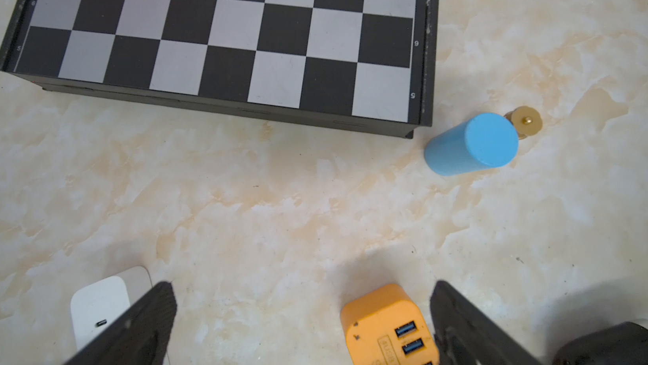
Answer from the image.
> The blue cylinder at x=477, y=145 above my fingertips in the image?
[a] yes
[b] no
[a]
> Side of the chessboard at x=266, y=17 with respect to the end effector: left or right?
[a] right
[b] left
[b]
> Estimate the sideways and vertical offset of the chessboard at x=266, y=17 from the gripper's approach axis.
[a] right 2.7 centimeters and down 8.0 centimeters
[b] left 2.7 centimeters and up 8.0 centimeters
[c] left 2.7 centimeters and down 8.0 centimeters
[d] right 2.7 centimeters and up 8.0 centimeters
[b]
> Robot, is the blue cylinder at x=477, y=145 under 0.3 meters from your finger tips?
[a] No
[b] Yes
[b]
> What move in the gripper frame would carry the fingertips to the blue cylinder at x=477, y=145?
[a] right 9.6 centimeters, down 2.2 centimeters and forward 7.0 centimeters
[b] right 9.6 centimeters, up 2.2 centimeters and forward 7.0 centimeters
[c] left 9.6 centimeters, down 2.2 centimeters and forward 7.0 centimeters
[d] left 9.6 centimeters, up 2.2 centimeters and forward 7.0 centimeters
[b]
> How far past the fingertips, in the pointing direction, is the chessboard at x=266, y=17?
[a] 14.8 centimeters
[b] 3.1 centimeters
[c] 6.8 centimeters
[a]
